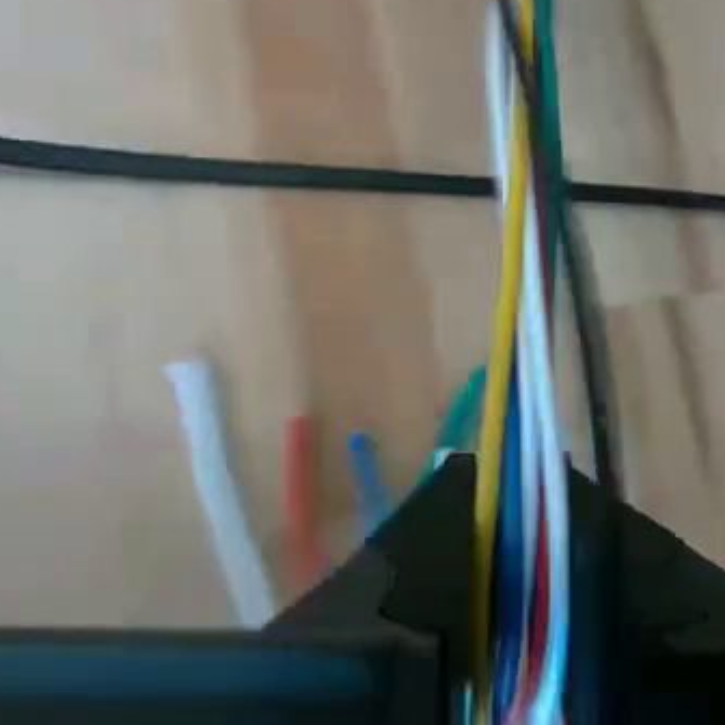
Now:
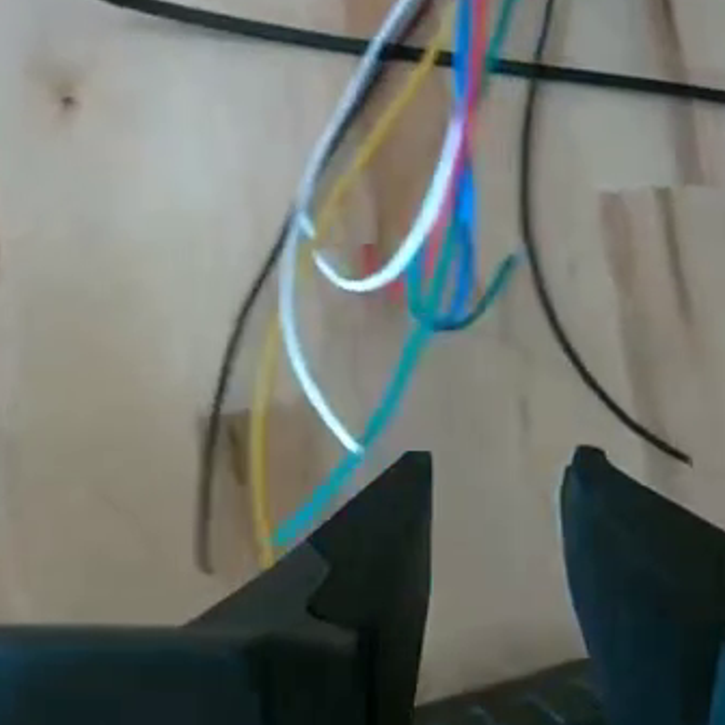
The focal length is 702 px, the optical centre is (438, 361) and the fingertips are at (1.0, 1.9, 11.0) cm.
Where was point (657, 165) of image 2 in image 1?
[661, 272]
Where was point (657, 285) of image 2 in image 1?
[668, 400]
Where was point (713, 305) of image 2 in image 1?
out of view
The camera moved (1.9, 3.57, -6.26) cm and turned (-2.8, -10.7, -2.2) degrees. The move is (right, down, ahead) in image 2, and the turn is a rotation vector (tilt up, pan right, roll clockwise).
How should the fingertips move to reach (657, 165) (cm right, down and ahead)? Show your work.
Same point in image 1: (661, 272)
Lens distortion: small
Without the rotation = (661, 272) rotated by (2.8, 10.7, 2.2) degrees = (823, 240)
Parallax in x = 823 − 657 = 166 px
Pixels from centre = 823 − 438 = 385 px
Depth = (focal length × move right − pixels from centre × move ahead) / parallax = (702 × 1.9 − 385 × (-6.26)) / 166 = (1333.8 − (-2410.1)) / 166 = 3743.9 / 166 = 22.6 cm
Right of the camera = (x − centre x) × depth / focal length = (657 − 438) × 22.6 / 702 = 7.1 cm
Down from the camera = (y − centre y) × depth / focal length = (165 − 361) × 22.6 / 702 = -6.3 cm
Offset = (right, down, depth) − fingertips = (7.1, -6.3, 22.6) − (1.0, 1.9, 11.0) = (6.1, -8.2, 11.6) cm
Would closing now pinch that exact spot? no
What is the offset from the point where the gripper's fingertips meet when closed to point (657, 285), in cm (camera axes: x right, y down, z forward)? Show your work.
Same point in image 1: (668, 400)
Lens distortion: small
Without the rotation = (668, 400) rotated by (2.8, 10.7, 2.2) degrees = (823, 380)
Parallax in x = 823 − 657 = 166 px
Pixels from centre = 823 − 438 = 385 px
Depth = (focal length × move right − pixels from centre × move ahead) / parallax = (702 × 1.9 − 385 × (-6.26)) / 166 = (1333.8 − (-2410.1)) / 166 = 3743.9 / 166 = 22.6 cm
Right of the camera = (x − centre x) × depth / focal length = (657 − 438) × 22.6 / 702 = 7.1 cm
Down from the camera = (y − centre y) × depth / focal length = (285 − 361) × 22.6 / 702 = -2.4 cm
Offset = (right, down, depth) − fingertips = (7.1, -2.4, 22.6) − (1.0, 1.9, 11.0) = (6.1, -4.3, 11.6) cm
Would closing now pinch that exact spot? no
